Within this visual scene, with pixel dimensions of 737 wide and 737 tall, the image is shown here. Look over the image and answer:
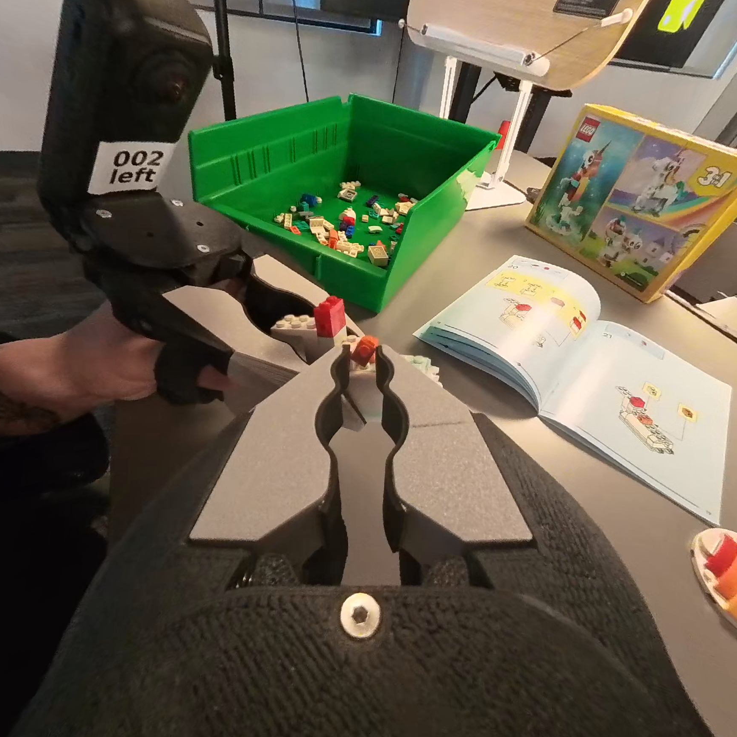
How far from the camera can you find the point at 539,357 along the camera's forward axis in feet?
0.903

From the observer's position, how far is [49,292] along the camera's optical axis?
1385mm

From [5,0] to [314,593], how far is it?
9.804ft

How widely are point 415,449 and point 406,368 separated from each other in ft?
0.123

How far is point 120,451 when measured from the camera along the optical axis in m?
0.204

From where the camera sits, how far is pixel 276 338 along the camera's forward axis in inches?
6.34

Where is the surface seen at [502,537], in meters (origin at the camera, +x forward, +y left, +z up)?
(0.064, -0.025, -0.032)

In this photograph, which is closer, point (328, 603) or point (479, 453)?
point (328, 603)

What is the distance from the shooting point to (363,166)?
508 mm

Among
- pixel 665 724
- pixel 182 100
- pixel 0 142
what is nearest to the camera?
pixel 665 724

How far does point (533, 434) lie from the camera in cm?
25.4

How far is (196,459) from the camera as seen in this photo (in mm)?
80

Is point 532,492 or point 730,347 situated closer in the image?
point 532,492

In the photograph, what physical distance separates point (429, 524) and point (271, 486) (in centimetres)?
3.4

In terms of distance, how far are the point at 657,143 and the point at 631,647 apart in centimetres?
47.8

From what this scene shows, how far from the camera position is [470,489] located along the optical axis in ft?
0.240

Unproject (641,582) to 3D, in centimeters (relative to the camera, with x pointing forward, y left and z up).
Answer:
(19.4, -15.7, -12.3)

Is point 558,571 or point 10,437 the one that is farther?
point 10,437

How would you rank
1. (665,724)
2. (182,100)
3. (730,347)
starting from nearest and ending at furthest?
(665,724)
(182,100)
(730,347)

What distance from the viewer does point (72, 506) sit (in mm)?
257

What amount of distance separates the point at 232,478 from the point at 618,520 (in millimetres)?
248

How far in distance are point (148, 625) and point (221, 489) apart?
26 mm

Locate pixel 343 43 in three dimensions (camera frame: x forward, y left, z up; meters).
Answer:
(2.248, 0.161, 2.058)
